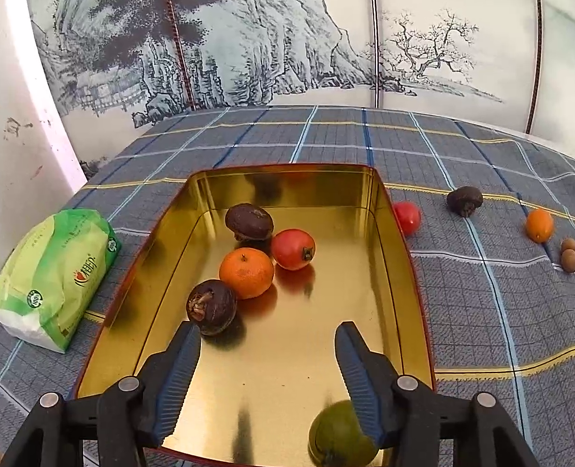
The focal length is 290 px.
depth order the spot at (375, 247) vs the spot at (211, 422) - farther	The spot at (375, 247).
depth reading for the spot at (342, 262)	22.6 cm.
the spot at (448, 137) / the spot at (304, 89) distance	39.0 cm.
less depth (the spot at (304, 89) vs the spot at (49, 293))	The spot at (49, 293).
